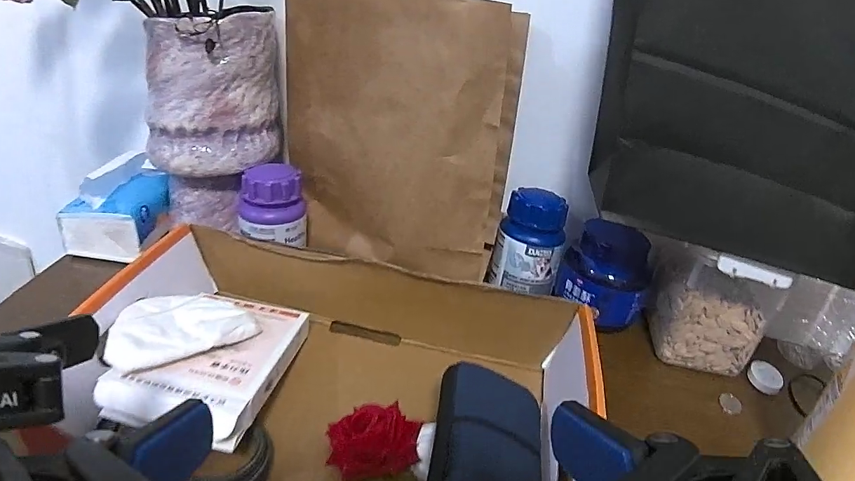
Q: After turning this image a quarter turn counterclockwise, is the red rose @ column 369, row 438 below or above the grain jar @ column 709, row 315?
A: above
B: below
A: B
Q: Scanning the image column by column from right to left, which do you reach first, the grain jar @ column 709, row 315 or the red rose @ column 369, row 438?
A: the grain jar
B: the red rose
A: A
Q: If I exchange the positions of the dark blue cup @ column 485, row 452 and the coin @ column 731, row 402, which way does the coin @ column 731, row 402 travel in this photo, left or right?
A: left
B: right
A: A
